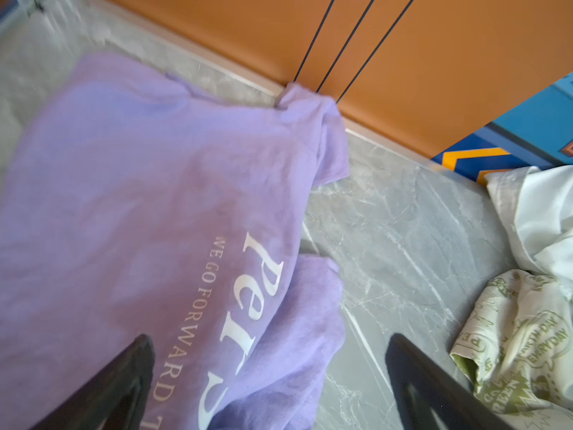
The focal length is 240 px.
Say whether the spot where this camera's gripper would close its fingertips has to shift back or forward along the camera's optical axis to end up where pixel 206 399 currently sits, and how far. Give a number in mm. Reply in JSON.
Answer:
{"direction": "forward", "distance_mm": 42}

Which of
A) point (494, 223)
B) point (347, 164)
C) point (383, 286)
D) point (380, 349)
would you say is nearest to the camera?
point (380, 349)

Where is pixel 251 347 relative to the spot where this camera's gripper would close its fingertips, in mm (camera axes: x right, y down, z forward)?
(-19, 40, 81)

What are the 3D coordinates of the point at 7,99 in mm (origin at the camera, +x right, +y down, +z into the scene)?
(-260, -100, 208)

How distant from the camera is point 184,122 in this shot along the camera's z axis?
26.7cm

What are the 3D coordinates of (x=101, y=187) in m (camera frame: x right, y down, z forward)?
(-0.175, -0.024, 0.217)

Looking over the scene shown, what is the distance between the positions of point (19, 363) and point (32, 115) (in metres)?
0.20

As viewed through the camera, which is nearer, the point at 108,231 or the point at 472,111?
the point at 108,231

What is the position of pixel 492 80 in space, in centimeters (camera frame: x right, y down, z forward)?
(25.3, -15.5, 30.9)

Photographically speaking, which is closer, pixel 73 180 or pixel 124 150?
pixel 73 180

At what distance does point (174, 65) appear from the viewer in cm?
28.4

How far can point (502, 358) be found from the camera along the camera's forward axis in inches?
12.17

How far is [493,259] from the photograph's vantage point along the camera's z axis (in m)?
0.39

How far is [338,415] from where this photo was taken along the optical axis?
0.24 m

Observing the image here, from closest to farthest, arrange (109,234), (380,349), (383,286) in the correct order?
(109,234)
(380,349)
(383,286)

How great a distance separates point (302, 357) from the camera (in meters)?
0.21

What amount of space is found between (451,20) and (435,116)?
0.13 metres

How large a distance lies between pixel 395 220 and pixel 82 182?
363 millimetres

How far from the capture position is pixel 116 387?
0.07 m

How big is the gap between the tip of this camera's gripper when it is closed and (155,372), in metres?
0.10

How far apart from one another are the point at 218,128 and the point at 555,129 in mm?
457

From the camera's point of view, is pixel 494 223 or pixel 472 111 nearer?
pixel 472 111

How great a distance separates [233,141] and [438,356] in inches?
13.51

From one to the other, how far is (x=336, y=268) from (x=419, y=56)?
25.9 centimetres

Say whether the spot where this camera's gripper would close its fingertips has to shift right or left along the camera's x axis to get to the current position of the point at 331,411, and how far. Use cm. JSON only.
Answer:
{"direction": "right", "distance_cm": 4.9}

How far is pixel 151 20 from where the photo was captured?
309 millimetres

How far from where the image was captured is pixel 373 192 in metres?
0.34
